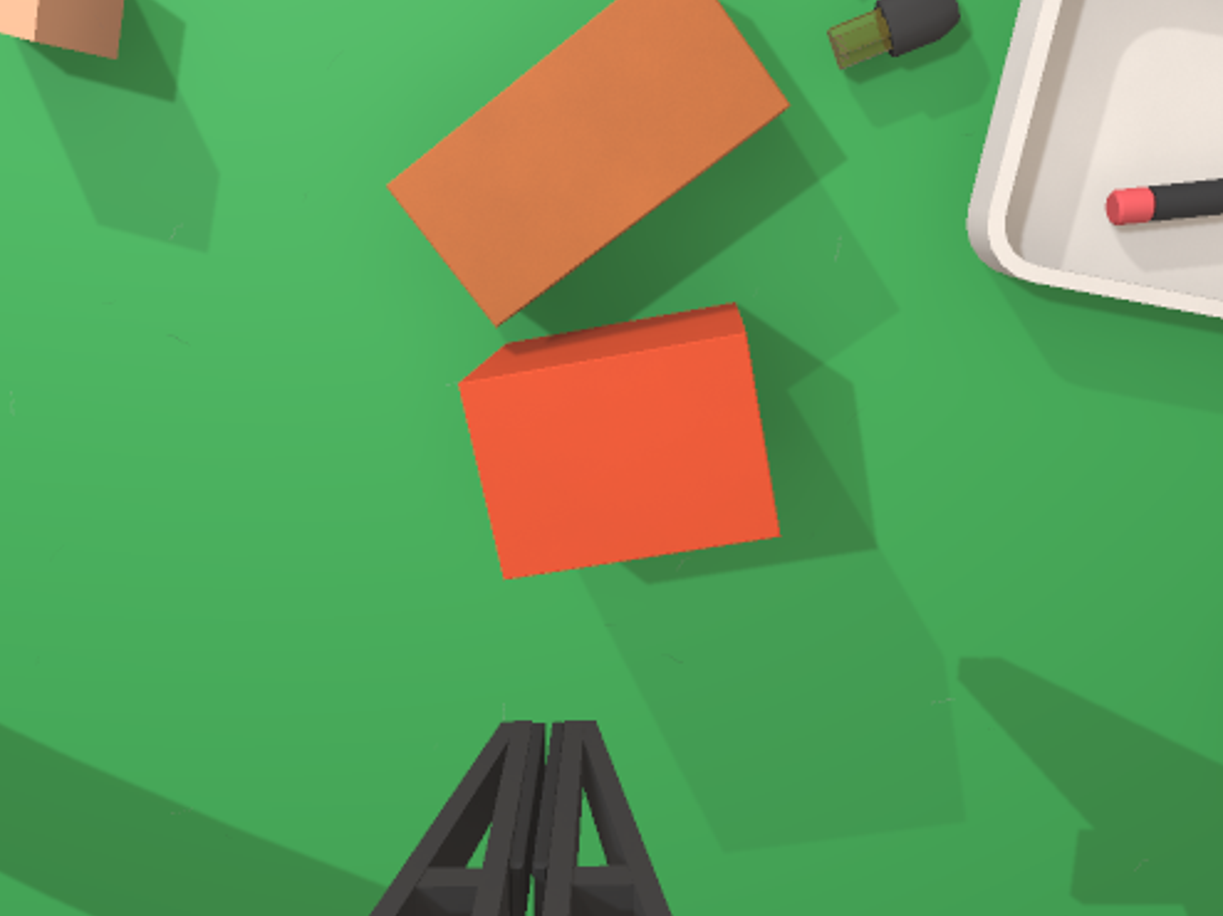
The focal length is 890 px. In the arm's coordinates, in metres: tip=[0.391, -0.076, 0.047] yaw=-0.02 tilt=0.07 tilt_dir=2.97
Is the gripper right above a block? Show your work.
Block: at (620, 441)
Where the gripper would land: (619, 473)
Offset right in the picture ≈ 0.000 m
Offset up in the picture ≈ 0.008 m
Picture right, in the arm's axes = (cos(yaw), sin(yaw)) = (cos(-0.02), sin(-0.02)) = (1.000, -0.020)
Picture up, in the arm's axes = (-sin(yaw), cos(yaw)) = (0.020, 1.000)
Move = offset right · picture right + offset up · picture up = 0.000 · (1.000, -0.020) + 0.008 · (0.020, 1.000) = (0.000, 0.008) m
Goal = tip + move = (0.391, -0.076) + (0.000, 0.008) = (0.391, -0.068) m
Length of the move = √(0.000² + 0.008²) = 0.008 m
Lined up (within 0.02 m)? 0.008 < 0.02, so yes
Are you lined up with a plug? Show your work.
Plug: at (897, 23)
Where the gripper would land: (619, 473)
Offset right in the picture ≈ 0.074 m
Offset up in the picture ≈ 0.118 m
Picture right, in the arm's axes = (cos(yaw), sin(yaw)) = (cos(-0.02), sin(-0.02)) = (1.000, -0.020)
Picture up, in the arm's axes = (-sin(yaw), cos(yaw)) = (0.020, 1.000)
Move = offset right · picture right + offset up · picture up = 0.074 · (1.000, -0.020) + 0.118 · (0.020, 1.000) = (0.076, 0.117) m
Goal = tip + move = (0.391, -0.076) + (0.076, 0.117) = (0.467, 0.041) m
Length of the move = √(0.076² + 0.117²) = 0.140 m
Lined up (within 0.02 m)? 0.140 ≥ 0.02, so no
